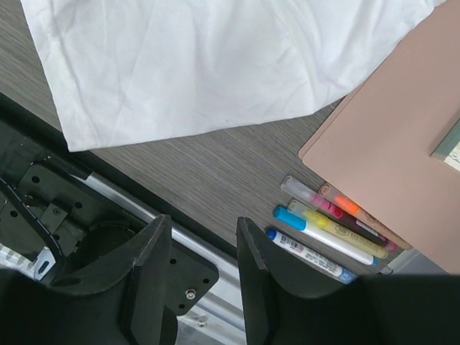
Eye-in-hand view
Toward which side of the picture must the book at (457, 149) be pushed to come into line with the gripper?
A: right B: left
B
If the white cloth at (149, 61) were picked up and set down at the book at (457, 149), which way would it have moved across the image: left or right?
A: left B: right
B
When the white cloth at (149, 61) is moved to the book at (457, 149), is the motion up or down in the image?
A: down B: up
A
